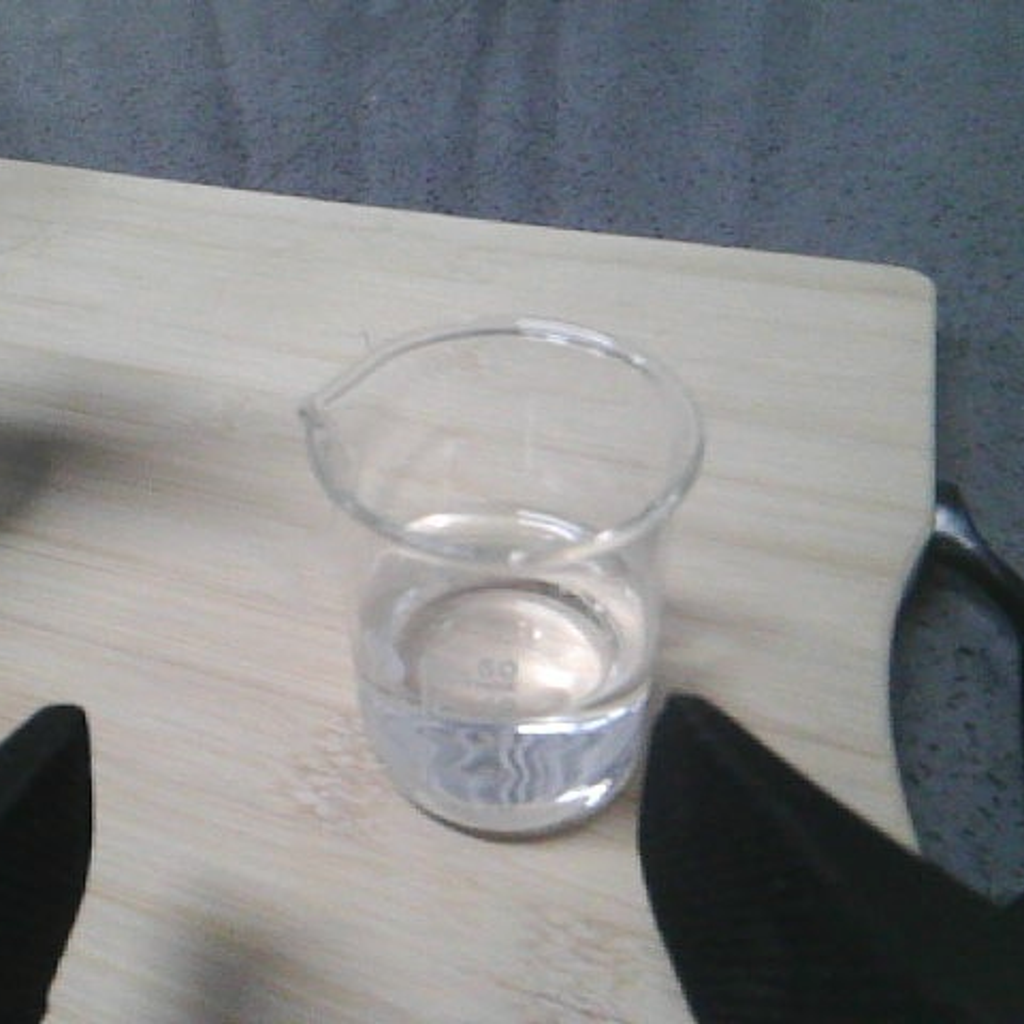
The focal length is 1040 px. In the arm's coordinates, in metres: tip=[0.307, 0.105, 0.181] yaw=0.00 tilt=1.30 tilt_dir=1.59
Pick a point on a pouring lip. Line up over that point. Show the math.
Pouring lip: at (604, 545)
Spot straight below the gripper: (421, 961)
Gap right in the picture ≈ 0.028 m
Gap up in the picture ≈ 0.018 m
Picture right, in the arm's axes = (cos(yaw), sin(yaw)) = (cos(0.00), sin(0.00)) = (1.000, 0.000)
Picture up, in the arm's axes = (-sin(yaw), cos(yaw)) = (0.000, 1.000)
Move = gap right * picture right + gap up * picture up = 0.028 * (1.000, 0.000) + 0.018 * (0.000, 1.000) = (0.028, 0.018) m
Target = tip + move = (0.307, 0.105) + (0.028, 0.018) = (0.335, 0.123) m
Length of the move = sqrt(0.028^2 + 0.018^2) = 0.033 m
Lined up already (within 0.02 m)? 0.033 >= 0.02, so no
